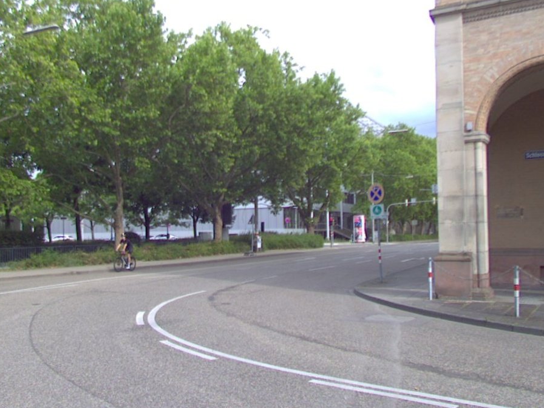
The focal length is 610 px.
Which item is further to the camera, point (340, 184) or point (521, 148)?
point (340, 184)

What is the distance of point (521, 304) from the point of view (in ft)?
40.4

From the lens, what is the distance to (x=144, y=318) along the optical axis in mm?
10956

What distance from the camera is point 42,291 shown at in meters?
16.6

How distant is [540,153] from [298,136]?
110 feet

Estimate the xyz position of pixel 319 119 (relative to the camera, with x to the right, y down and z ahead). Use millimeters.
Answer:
(3039, -5501, 42099)

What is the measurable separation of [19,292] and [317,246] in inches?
1835

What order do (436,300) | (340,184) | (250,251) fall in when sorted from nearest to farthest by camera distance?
(436,300)
(250,251)
(340,184)

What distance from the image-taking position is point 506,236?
1582 cm

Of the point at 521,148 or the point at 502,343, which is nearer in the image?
the point at 502,343

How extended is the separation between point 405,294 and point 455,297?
64.5 inches

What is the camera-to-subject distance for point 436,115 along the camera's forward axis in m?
13.3

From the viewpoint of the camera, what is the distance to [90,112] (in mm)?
27535

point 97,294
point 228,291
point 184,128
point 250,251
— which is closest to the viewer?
point 97,294

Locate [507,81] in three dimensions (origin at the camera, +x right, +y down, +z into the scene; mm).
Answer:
(4715, -2400, 13086)

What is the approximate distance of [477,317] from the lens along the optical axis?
35.2 ft

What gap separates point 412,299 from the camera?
1340 centimetres

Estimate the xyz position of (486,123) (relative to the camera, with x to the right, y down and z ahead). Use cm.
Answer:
(441, -161, 1333)

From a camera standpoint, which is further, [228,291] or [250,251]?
[250,251]

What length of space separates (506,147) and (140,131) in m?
19.2

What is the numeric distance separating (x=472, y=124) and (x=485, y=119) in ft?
0.95

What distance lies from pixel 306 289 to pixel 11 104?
18339mm

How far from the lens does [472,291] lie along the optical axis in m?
13.0
